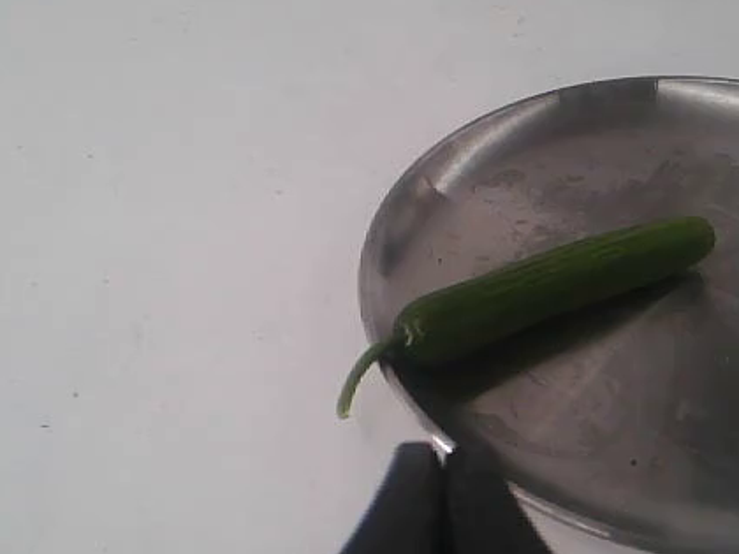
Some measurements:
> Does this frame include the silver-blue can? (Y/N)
N
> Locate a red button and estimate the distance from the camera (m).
I can't spot any red button.
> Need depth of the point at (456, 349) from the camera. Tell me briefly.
In this image, the depth of the point at (456, 349) is roughly 0.295m.
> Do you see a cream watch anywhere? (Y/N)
N
